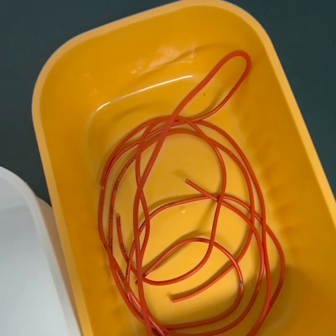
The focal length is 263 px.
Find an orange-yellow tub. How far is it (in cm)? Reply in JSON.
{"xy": [315, 208], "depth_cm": 16.4}
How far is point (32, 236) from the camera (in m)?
0.223
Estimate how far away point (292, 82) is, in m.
0.236
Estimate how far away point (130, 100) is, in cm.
23.4
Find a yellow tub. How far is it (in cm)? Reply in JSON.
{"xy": [327, 285], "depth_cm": 17.0}
